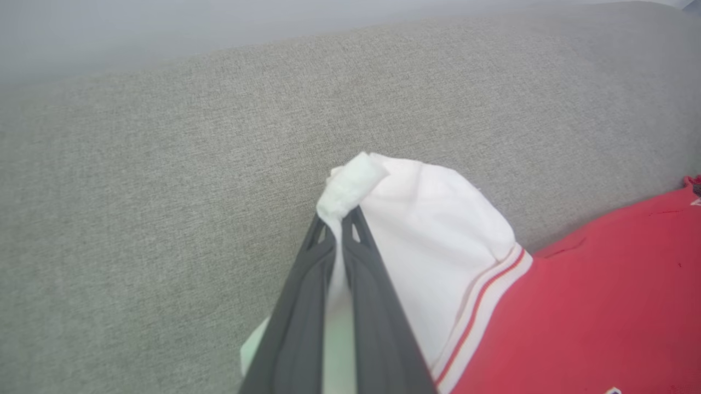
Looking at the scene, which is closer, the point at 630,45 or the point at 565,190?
the point at 565,190

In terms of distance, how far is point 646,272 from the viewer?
0.175 metres

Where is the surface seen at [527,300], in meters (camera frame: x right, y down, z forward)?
(0.110, 0.070, 0.162)

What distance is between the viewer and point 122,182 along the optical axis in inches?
6.68

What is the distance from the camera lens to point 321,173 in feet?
0.611

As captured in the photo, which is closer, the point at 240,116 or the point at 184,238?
the point at 184,238

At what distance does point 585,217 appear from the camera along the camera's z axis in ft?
0.655

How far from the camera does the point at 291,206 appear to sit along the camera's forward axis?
0.575 ft

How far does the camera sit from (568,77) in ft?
0.850

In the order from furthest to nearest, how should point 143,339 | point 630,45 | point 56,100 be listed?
point 630,45 → point 56,100 → point 143,339

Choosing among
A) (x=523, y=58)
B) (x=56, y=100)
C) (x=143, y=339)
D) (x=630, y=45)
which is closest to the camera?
(x=143, y=339)

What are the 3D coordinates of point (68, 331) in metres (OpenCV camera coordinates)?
(-0.151, 0.079, 0.135)

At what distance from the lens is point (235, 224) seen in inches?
6.55

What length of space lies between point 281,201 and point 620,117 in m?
0.323

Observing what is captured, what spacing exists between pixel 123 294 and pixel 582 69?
0.429m

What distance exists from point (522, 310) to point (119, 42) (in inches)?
18.91

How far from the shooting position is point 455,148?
0.207m

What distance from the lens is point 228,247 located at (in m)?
0.161

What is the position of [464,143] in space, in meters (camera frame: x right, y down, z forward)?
(0.090, -0.034, 0.210)

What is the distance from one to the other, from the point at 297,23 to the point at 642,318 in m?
0.456

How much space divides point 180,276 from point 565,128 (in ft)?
1.032

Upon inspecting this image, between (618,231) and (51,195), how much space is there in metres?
0.395

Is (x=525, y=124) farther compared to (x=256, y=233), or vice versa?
(x=525, y=124)
